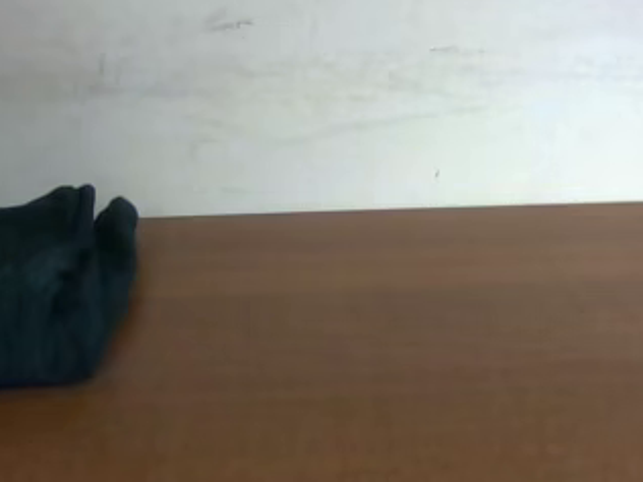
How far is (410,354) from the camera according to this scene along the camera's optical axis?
0.424 m

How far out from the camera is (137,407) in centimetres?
38.1

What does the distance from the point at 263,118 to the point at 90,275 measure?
225 mm

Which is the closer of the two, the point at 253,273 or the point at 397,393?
the point at 397,393

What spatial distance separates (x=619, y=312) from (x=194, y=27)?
408 millimetres

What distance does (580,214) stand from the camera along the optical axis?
0.629 m

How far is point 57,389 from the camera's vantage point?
1.301 feet

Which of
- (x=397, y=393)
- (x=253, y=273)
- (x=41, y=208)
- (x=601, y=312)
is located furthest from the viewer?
(x=41, y=208)

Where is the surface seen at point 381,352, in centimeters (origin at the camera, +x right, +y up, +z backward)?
(3.9, -7.3, -42.7)

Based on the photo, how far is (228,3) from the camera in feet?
1.855

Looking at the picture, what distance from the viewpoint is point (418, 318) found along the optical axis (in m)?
0.466

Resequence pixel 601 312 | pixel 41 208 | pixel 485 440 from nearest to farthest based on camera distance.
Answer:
pixel 485 440 → pixel 601 312 → pixel 41 208

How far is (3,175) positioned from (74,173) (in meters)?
0.065

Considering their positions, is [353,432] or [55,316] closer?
[353,432]

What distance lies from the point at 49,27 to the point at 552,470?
513 millimetres

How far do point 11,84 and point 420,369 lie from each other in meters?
0.431

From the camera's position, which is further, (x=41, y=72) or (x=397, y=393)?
(x=41, y=72)

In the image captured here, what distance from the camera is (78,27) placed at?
1.860 ft

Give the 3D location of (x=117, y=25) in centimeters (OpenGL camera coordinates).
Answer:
(-17.1, 18.0, -56.8)

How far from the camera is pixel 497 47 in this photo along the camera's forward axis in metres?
0.590

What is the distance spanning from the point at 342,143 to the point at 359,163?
25 mm

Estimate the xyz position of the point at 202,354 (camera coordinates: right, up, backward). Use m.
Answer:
(-0.078, -0.075, -0.428)

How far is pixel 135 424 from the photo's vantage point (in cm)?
36.8
